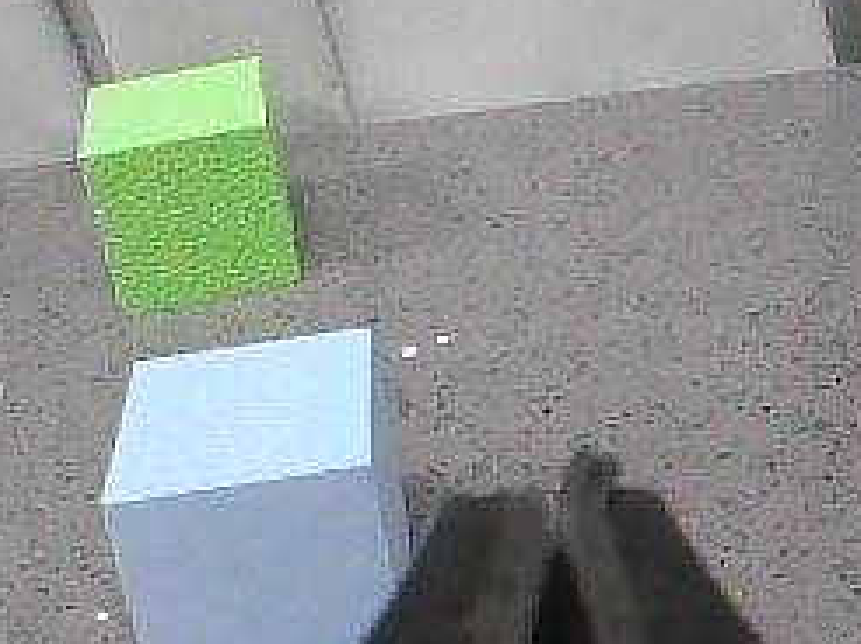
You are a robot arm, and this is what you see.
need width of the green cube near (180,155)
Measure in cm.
5.9

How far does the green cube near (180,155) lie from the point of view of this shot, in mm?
553

